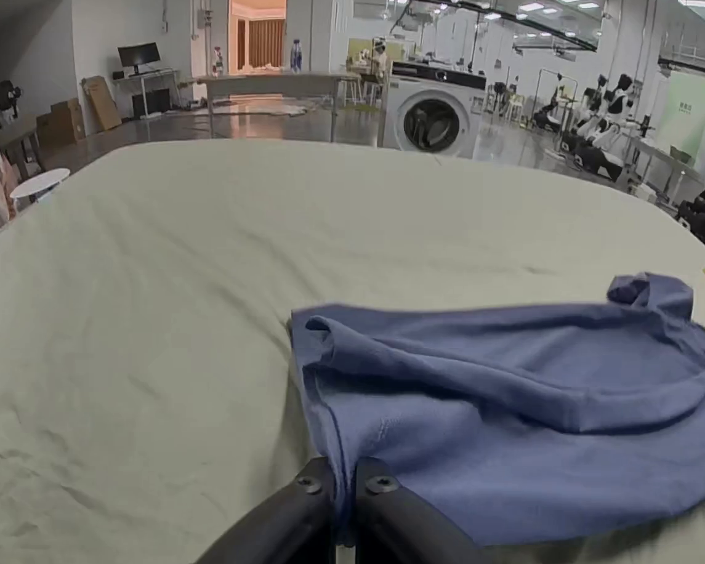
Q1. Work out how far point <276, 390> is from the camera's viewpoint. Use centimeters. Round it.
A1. Approx. 28 cm

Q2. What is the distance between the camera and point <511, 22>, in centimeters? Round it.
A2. Approx. 579 cm

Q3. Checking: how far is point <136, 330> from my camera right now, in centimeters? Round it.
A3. Approx. 31 cm

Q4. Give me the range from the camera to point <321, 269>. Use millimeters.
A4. Approx. 422 mm

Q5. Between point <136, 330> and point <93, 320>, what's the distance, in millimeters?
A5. Approx. 63 mm

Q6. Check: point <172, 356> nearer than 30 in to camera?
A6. Yes

